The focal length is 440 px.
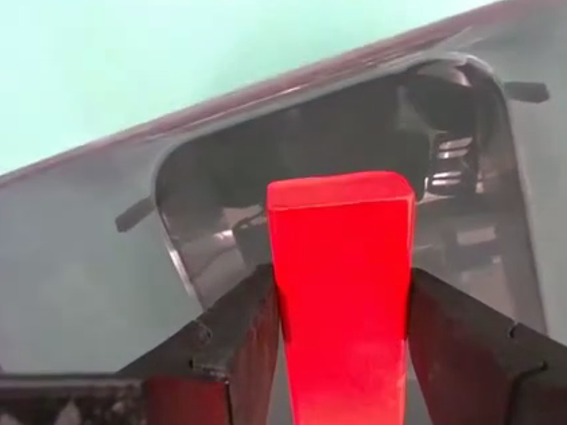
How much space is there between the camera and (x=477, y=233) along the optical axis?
0.506ft

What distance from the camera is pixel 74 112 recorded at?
0.15 m

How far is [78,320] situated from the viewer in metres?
0.18

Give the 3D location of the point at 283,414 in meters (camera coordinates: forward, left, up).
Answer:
(0.186, 0.000, -0.086)

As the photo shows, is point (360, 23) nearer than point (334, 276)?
No

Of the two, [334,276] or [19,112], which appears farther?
[19,112]

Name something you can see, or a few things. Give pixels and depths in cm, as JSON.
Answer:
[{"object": "red block", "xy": [340, 299], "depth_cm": 10.2}]

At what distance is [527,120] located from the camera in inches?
5.49

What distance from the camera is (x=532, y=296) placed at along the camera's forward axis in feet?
0.53

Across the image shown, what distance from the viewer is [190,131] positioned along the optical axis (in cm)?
15.2

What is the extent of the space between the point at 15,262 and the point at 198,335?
14.2 cm

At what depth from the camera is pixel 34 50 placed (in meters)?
0.15

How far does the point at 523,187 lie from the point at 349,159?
0.201ft

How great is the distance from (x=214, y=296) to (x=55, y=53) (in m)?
0.10

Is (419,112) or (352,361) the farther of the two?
(419,112)

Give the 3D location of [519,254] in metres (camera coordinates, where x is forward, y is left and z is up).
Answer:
(0.155, -0.086, -0.015)

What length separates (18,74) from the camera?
0.15 m

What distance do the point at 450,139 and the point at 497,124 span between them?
16mm
